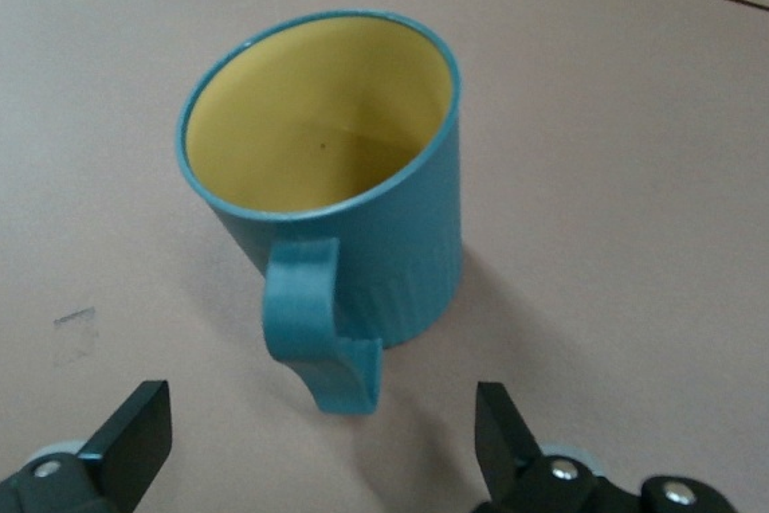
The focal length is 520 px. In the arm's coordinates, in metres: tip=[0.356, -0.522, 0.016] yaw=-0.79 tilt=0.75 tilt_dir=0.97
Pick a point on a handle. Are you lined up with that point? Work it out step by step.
Handle: at (338, 367)
Going straight down, the gripper lands at: (323, 412)
Gap right in the image: about 0.014 m
Gap up in the image: about 0.000 m
Image right, in the arm's axes = (cos(yaw), sin(yaw)) = (cos(-0.79), sin(-0.79)) = (0.704, -0.710)
Image up, in the arm's axes = (-sin(yaw), cos(yaw)) = (0.710, 0.704)
Move = gap right * image right + gap up * image up = 0.014 * (0.704, -0.710) + 0.000 * (0.710, 0.704) = (0.010, -0.010) m
Target = tip + move = (0.356, -0.522) + (0.010, -0.010) = (0.366, -0.532) m
Length of the move = sqrt(0.010^2 + (-0.010)^2) = 0.014 m
Lined up (within 0.02 m)? 0.014 < 0.02, so yes
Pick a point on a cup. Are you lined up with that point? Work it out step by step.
Cup: at (317, 141)
Going straight down, the gripper lands at: (323, 412)
Gap right in the image: about 0.003 m
Gap up in the image: about 0.090 m
Image right, in the arm's axes = (cos(yaw), sin(yaw)) = (cos(-0.79), sin(-0.79)) = (0.704, -0.710)
Image up, in the arm's axes = (-sin(yaw), cos(yaw)) = (0.710, 0.704)
Move = gap right * image right + gap up * image up = 0.003 * (0.704, -0.710) + 0.090 * (0.710, 0.704) = (0.066, 0.061) m
Target = tip + move = (0.356, -0.522) + (0.066, 0.061) = (0.422, -0.461) m
Length of the move = sqrt(0.066^2 + 0.061^2) = 0.090 m
Lined up (within 0.02 m)? 0.090 >= 0.02, so no
